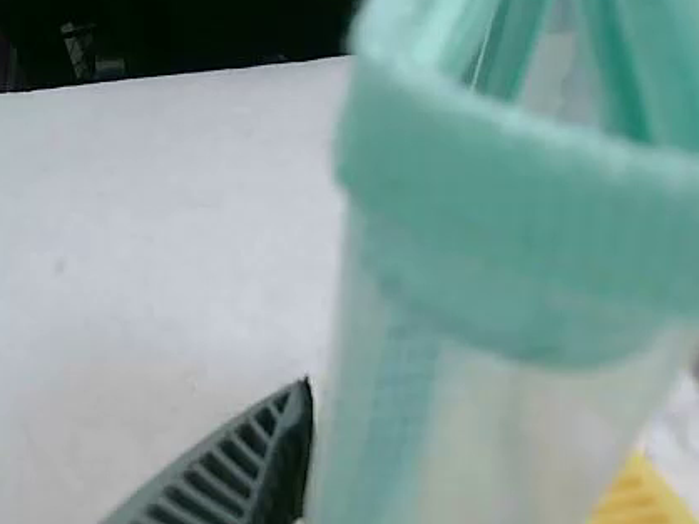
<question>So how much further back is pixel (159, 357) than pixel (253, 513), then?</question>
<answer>~0.209 m.</answer>
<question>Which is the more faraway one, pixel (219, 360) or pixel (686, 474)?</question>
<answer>Pixel (219, 360).</answer>
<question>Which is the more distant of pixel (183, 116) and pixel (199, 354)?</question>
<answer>Pixel (183, 116).</answer>
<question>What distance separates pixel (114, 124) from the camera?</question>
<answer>~0.426 m.</answer>
